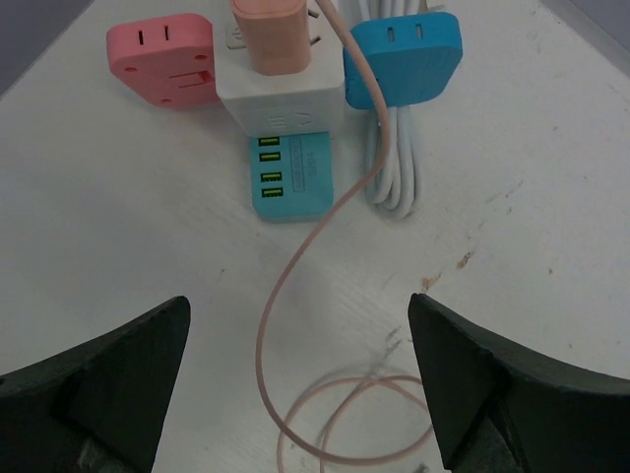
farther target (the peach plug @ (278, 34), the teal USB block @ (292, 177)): teal USB block
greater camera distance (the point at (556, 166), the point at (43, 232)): point at (556, 166)
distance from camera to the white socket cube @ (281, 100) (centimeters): 18.1
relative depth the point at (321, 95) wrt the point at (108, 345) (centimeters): 8.5
